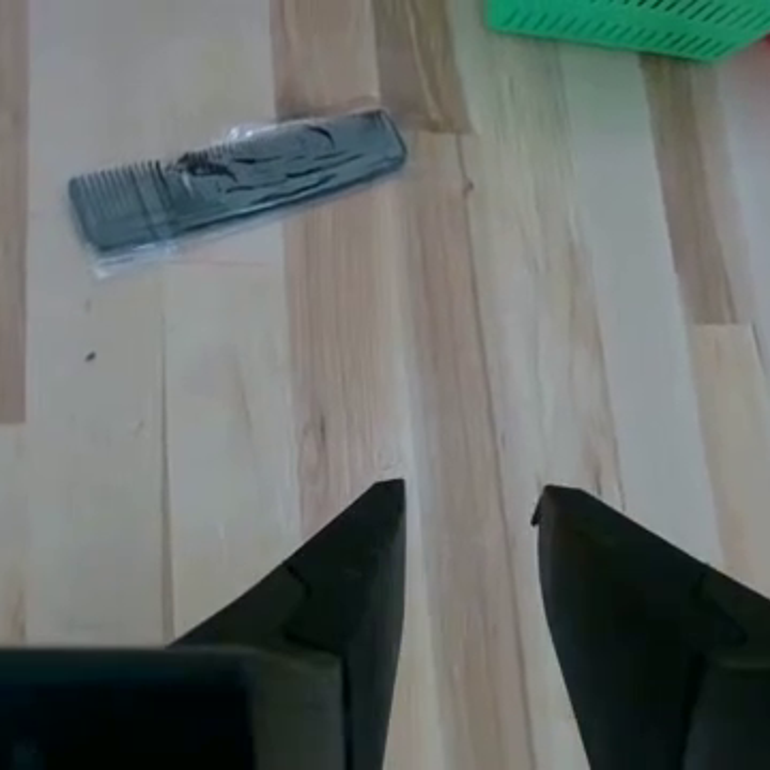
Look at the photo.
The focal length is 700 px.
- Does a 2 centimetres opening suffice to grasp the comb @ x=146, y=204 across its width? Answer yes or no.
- no
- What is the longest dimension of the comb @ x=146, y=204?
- 128 millimetres
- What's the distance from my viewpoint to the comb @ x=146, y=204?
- 248 millimetres
